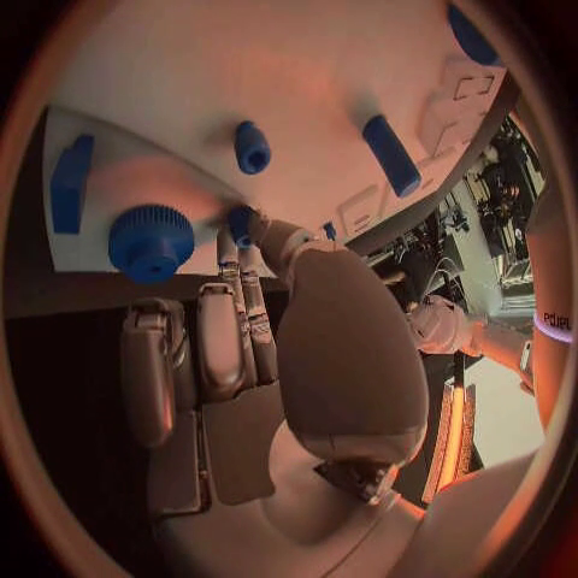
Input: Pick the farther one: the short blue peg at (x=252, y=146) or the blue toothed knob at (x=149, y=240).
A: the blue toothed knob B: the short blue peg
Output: A
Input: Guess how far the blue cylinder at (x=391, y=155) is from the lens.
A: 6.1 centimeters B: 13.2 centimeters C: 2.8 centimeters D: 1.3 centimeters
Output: A
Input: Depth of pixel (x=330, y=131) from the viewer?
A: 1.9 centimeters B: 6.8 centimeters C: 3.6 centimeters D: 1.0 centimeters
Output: B
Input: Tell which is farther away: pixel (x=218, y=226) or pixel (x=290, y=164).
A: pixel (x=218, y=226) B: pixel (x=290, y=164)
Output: A
